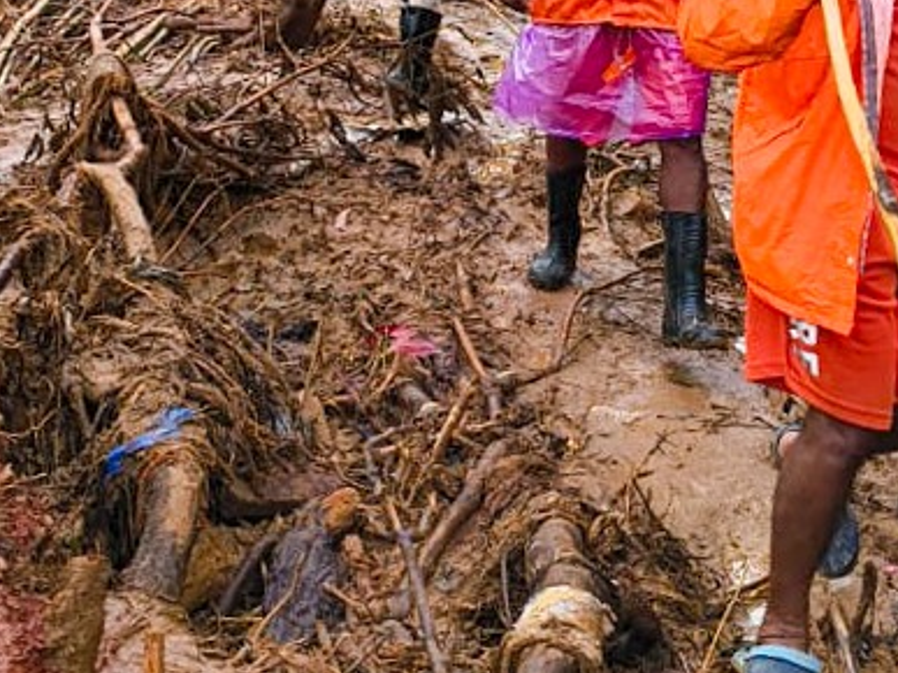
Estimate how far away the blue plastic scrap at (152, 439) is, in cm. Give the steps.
Edge pixels: (103, 474), (191, 408)
True size ≈ 20.7 cm
Size in pixels = √((191 - 103)² + (474 - 408)²) = 110 px
Focal length ≈ 1890 px
Depth = focal length · true size / size in pixels = 1890 · 20.7 / 110 = 355.7 cm
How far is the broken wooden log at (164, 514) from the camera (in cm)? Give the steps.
Edge pixels: (187, 427), (155, 600)
True size ≈ 31.7 cm
Size in pixels = √((187 - 155)² + (600 - 427)²) = 176 px
Depth = focal length · true size / size in pixels = 1890 · 31.7 / 176 = 340.4 cm
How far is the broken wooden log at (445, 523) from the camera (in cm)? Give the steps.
Edge pixels: (504, 441), (390, 617)
True size ≈ 39.9 cm
Size in pixels = √((504 - 390)² + (617 - 441)²) = 210 px
Depth = focal length · true size / size in pixels = 1890 · 39.9 / 210 = 359.1 cm
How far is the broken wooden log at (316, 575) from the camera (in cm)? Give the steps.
Edge pixels: (321, 496), (296, 645)
True size ≈ 27.9 cm
Size in pixels = √((321 - 296)² + (645 - 496)²) = 151 px
Depth = focal length · true size / size in pixels = 1890 · 27.9 / 151 = 349.2 cm
